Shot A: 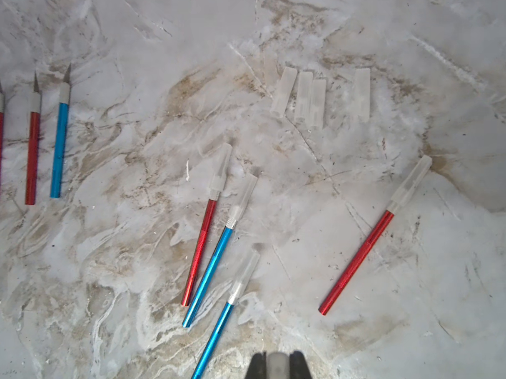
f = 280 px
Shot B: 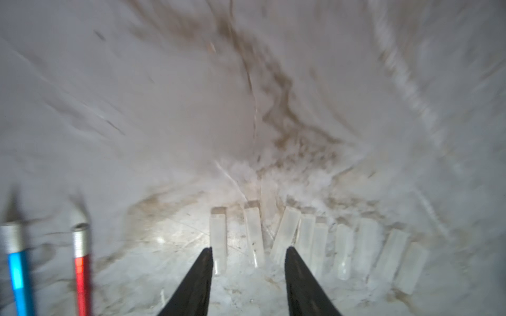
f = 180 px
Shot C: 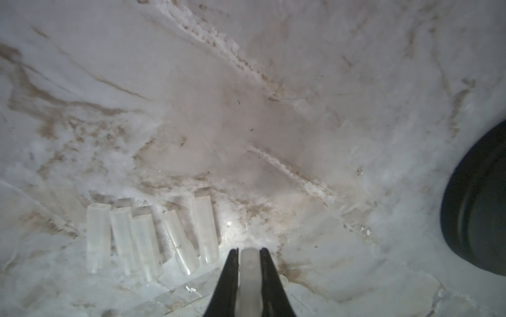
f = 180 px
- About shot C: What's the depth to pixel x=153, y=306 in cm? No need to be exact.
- Its depth is about 14 cm.
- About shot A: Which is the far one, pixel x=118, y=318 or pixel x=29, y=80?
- Pixel x=29, y=80 is the farther one.
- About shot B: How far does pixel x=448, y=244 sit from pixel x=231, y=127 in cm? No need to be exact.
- 21 cm
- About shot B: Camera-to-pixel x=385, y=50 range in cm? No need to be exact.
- I'd estimate 12 cm.
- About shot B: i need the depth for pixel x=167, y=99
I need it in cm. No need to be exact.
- Close to 12 cm.
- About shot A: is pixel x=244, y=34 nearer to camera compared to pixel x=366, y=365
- no
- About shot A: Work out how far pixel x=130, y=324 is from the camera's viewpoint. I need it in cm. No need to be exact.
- About 28 cm.
